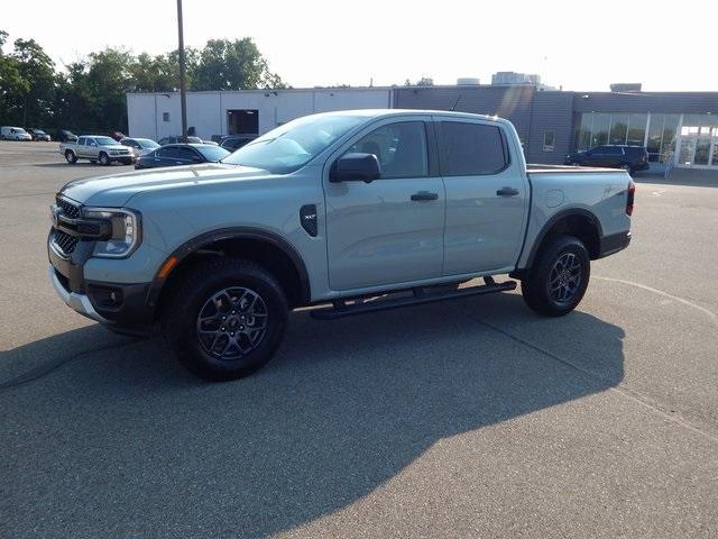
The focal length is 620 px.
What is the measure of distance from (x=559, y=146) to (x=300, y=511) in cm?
4227

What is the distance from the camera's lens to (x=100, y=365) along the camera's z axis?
4.69 m

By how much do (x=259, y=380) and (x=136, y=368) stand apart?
0.96 m

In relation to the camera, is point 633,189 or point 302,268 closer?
point 302,268

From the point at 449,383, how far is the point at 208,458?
1872 millimetres

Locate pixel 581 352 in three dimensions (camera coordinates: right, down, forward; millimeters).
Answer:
(1901, 704, 5281)

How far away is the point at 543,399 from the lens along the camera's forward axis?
4.30 meters

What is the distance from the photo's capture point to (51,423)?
3742 millimetres

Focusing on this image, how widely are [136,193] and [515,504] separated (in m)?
2.96

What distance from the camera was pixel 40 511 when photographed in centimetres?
290

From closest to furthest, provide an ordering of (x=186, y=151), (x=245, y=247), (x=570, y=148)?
(x=245, y=247)
(x=186, y=151)
(x=570, y=148)

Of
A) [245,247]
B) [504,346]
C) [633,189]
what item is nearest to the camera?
[245,247]

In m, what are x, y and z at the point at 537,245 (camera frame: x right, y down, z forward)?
(1.73, -0.23, 5.99)

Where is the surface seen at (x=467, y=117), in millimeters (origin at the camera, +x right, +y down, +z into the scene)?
(994, -1396, 5680)

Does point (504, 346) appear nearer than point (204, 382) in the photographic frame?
No

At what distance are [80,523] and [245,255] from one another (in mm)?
2239

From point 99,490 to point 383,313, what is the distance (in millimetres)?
3674

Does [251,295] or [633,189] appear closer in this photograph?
[251,295]

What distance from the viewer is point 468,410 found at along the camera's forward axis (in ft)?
13.4

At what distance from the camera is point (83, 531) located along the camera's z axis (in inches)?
109

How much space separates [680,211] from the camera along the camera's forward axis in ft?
55.9

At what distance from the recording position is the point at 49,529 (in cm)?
278

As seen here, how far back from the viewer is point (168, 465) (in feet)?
10.9
